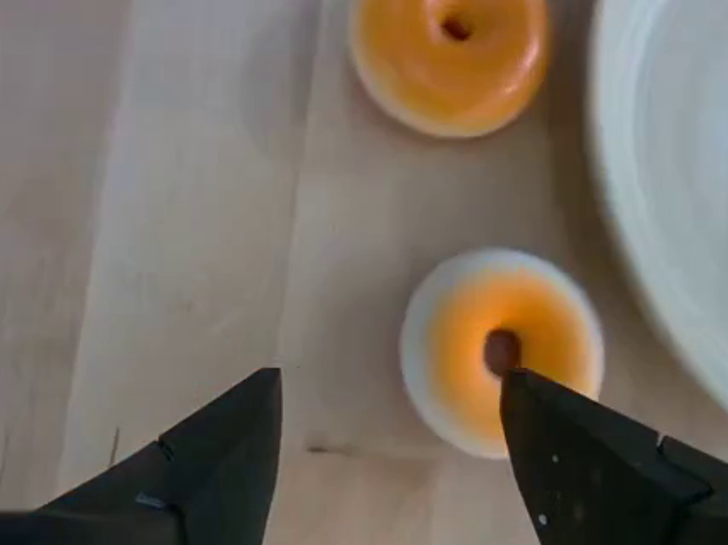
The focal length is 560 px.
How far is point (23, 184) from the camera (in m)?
0.130
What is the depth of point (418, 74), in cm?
13.0
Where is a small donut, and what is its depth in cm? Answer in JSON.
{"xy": [447, 53], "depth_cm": 13.2}
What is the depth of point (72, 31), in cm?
13.4
